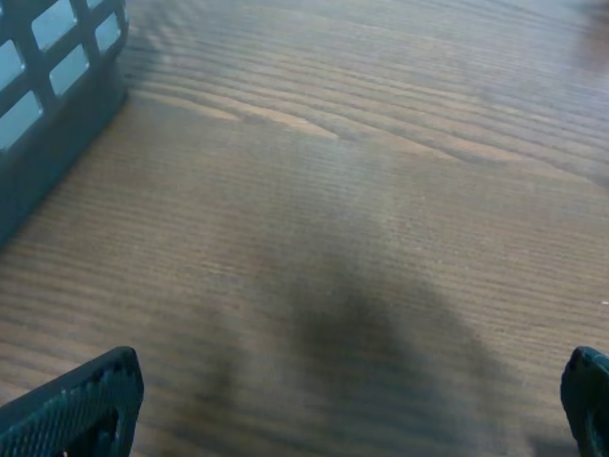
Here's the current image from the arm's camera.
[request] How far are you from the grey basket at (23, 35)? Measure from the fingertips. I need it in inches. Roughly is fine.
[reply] 7
